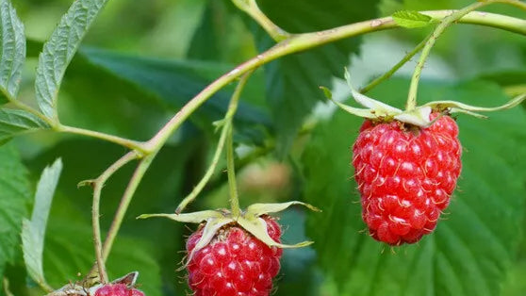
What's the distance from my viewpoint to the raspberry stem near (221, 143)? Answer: 29.9 centimeters.
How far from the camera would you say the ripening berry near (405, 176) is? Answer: 29.3 centimeters.
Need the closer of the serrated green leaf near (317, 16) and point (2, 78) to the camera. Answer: Point (2, 78).
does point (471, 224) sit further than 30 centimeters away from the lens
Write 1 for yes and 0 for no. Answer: 1
